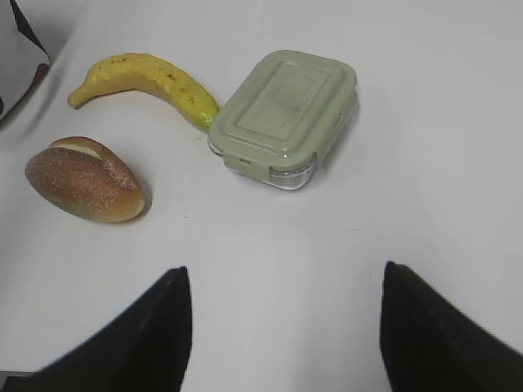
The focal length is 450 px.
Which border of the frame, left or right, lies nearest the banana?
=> Left.
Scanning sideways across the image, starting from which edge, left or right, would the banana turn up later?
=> Right.
